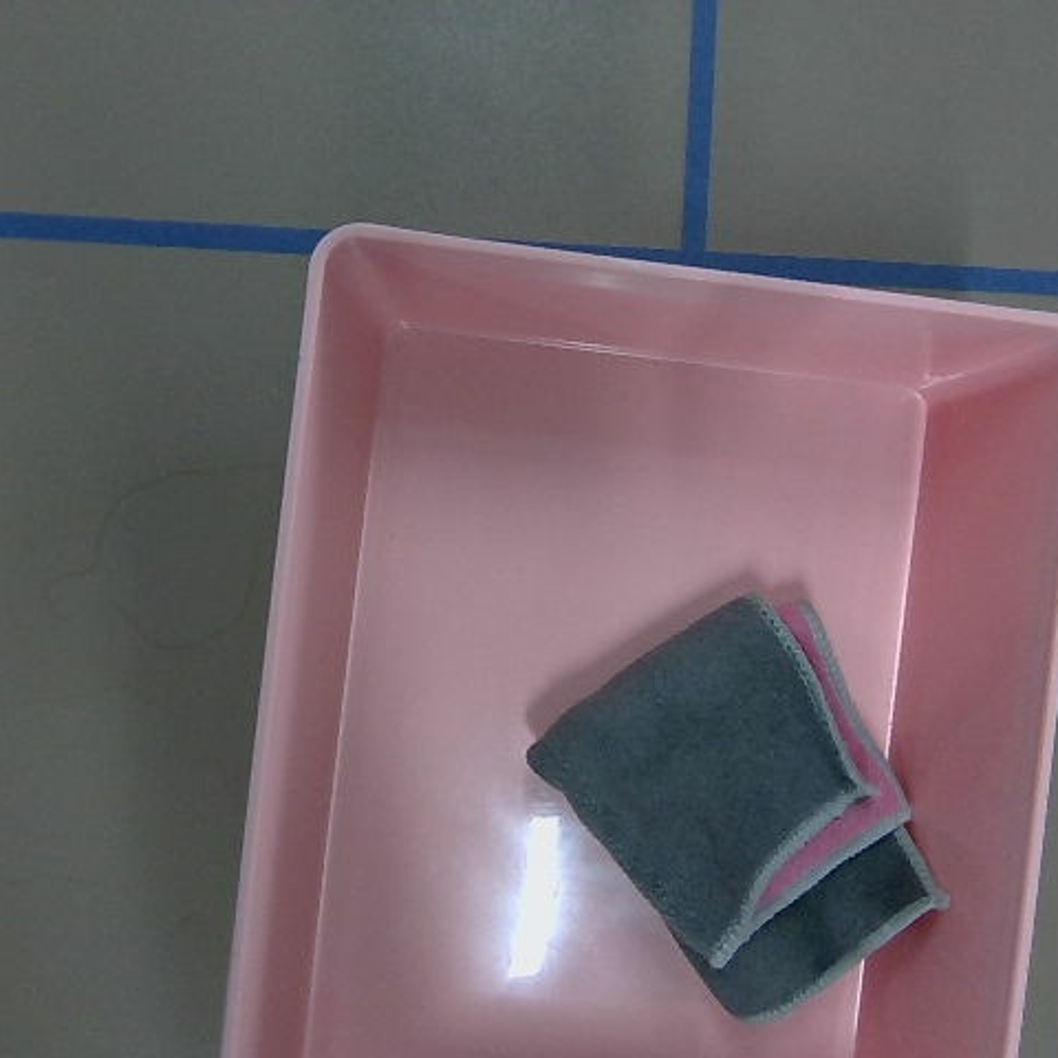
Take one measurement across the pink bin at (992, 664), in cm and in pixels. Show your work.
Actual span ~ 24.7 cm
Opposite edges: (269, 638), (1053, 726)
Span in the image = sqrt((1053 - 269)**2 + (726 - 638)**2) = 789 px
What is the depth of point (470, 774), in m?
0.411
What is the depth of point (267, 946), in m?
0.334
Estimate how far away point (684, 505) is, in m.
0.414
